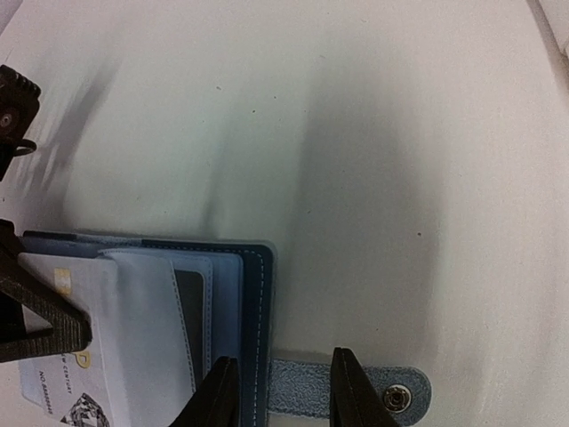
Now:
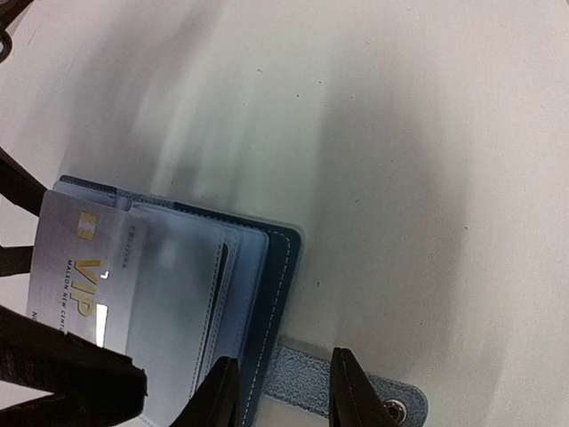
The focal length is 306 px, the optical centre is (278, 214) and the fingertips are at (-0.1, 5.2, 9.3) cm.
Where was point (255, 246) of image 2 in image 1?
[230, 270]
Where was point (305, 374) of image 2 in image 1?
[302, 382]
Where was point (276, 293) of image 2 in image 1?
[259, 309]
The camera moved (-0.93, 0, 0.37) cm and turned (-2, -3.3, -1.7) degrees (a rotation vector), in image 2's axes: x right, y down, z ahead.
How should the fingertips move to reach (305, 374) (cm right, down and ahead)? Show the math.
Match in image 1: (302, 382)
Lens distortion: too large to triangulate
Estimated depth ≈ 10.1 cm
Right of the camera ≈ 1.0 cm
Down from the camera ≈ 5.9 cm
Offset = (right, down, depth) - fingertips = (1.0, 5.9, 10.1) - (-0.1, 5.2, 9.3) = (1.1, 0.7, 0.8) cm
Would the fingertips close on that exact spot? yes
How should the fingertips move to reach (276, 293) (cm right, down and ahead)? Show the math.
Match in image 1: (259, 309)
Lens distortion: small
Corrected for the turn = (259, 309) rotated by (2, 3.3, 1.7) degrees = (274, 297)
Shift in y = 297 - 293 = 4 px, too small to triangulate
Estimated depth ≈ 10.7 cm
Right of the camera = (x - centre x) * depth / focal length = (276 - 278) * 10.7 / 306 = -0.1 cm
Down from the camera = (y - centre y) * depth / focal length = (293 - 214) * 10.7 / 306 = 2.8 cm
Offset = (right, down, depth) - fingertips = (-0.1, 2.8, 10.7) - (-0.1, 5.2, 9.3) = (0.0, -2.4, 1.4) cm
Would the fingertips close on that exact spot? no
